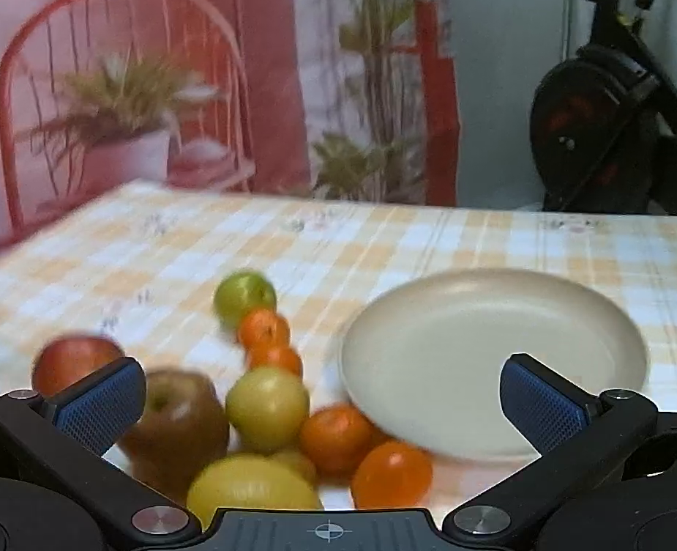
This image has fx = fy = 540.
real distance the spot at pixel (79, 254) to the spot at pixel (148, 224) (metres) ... 0.093
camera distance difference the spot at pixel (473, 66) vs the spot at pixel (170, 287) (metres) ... 1.017
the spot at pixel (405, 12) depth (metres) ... 0.979
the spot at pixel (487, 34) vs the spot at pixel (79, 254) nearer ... spot at pixel (79, 254)
